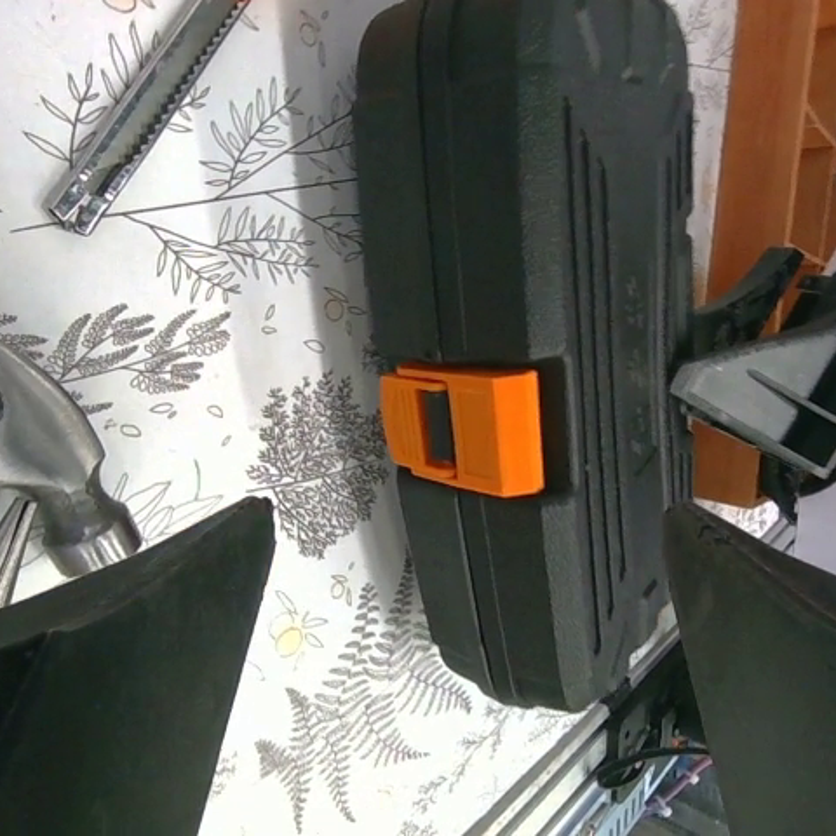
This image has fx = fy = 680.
How far must the fingertips go to be at the orange latch? Distance is 0.050 meters.
How much approach distance remains between the fingertips and the hammer? About 0.010 meters along the axis.
Give me the depth of the case. That's 0.169 meters.
For alignment with the case, what lateral step should the arm take? Around 0.014 meters right.
How far should you strafe to line up with the hammer? That's 0.096 meters left.
